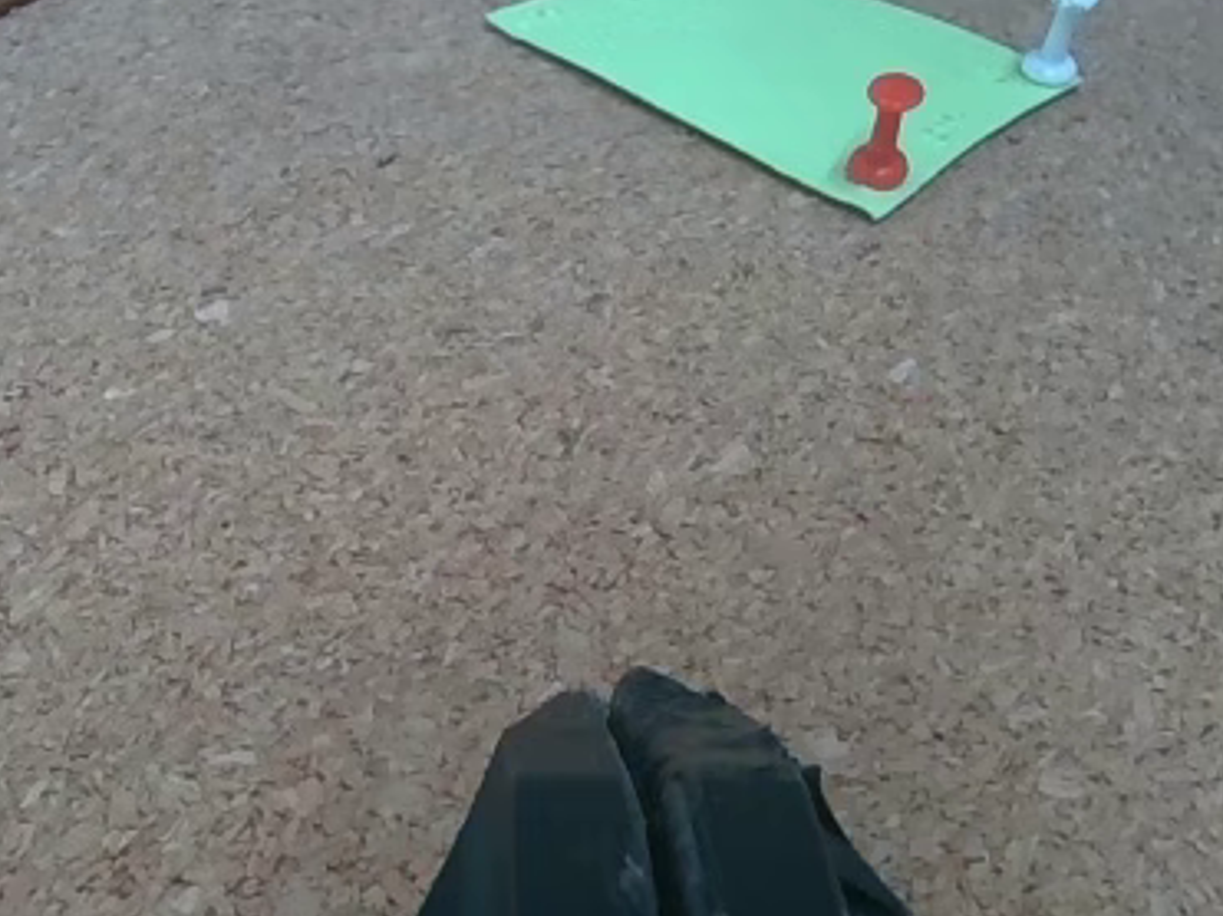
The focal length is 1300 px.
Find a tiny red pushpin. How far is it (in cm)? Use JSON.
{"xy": [885, 126], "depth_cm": 16.3}
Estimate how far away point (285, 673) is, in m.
0.113
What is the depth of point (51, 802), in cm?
10.4
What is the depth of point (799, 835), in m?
0.075
